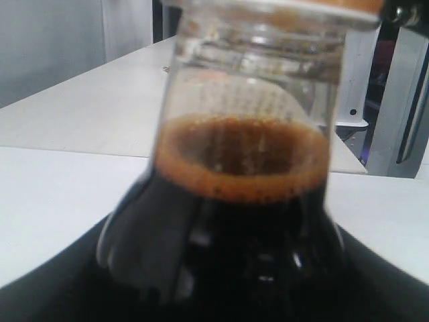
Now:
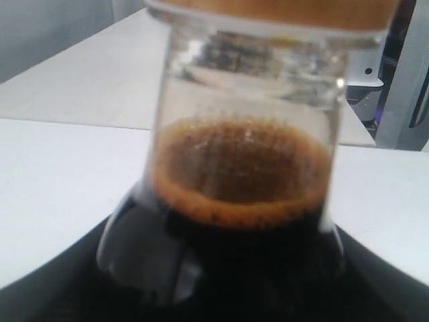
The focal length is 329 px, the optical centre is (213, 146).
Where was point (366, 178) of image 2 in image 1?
[361, 202]
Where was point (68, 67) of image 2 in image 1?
[58, 97]
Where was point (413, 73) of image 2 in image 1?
[397, 111]
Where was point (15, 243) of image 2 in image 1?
out of view
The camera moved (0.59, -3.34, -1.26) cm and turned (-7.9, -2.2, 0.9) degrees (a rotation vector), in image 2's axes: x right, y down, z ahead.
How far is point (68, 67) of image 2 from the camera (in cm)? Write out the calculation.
Same point in image 1: (58, 97)
Lens distortion: small
With the camera's turn undone = (58, 97) rotated by (7.9, 2.2, -0.9) degrees = (68, 53)
Shift in y = 53 - 67 = -14 px
Pixels from centre = 53 - 146 = -93 px
Depth = (focal length * move down - pixels from centre * move ahead) / shift = (329 * (-3.34) - (-93) * (-1.26)) / (-14) = (-1098.86 - 117.18) / (-14) = -1216.04 / (-14) = 86.9 cm
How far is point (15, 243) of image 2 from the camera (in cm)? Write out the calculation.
Same point in image 1: out of view, so can't triangulate
Depth: about 32.6 cm
